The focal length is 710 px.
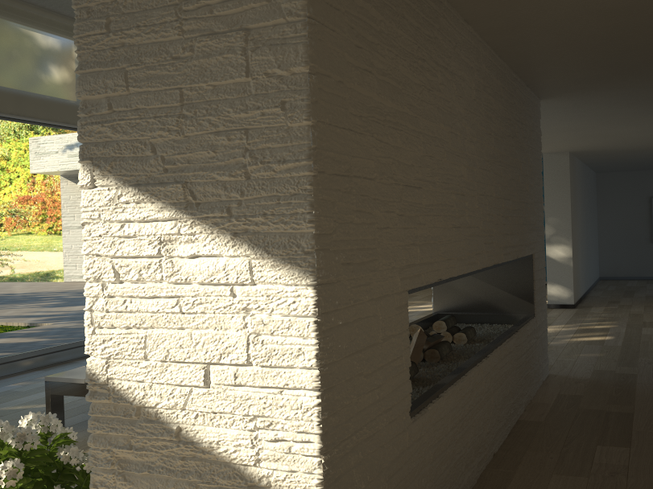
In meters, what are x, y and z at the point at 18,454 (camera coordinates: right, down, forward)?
(-0.87, 0.59, 2.06)

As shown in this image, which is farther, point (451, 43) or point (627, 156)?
point (627, 156)

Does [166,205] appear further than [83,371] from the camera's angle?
No

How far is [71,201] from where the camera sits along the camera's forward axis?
6494mm

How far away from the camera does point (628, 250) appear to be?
12.6 m

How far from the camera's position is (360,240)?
6.21ft

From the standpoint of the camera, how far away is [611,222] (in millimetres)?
12722

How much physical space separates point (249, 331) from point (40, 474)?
90cm

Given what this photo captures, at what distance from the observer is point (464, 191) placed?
2925 mm

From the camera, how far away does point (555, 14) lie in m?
2.95

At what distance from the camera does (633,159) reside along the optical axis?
33.4 ft

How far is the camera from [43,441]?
83.9 inches

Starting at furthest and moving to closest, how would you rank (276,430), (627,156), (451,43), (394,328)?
(627,156) > (451,43) > (394,328) > (276,430)

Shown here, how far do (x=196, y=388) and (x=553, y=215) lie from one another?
25.3ft

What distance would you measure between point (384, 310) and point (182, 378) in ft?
1.94

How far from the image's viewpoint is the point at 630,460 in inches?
125

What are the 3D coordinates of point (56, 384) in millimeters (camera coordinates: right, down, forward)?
(-1510, 783, 4082)

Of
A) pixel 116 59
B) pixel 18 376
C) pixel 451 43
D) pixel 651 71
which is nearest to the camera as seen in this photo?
pixel 116 59

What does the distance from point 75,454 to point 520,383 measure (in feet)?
8.60

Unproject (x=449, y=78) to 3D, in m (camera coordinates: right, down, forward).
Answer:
(0.48, -0.65, 2.76)

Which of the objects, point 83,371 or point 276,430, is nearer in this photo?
point 276,430

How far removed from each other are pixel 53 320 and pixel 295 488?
5133 mm

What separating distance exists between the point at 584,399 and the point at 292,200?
3.27 meters
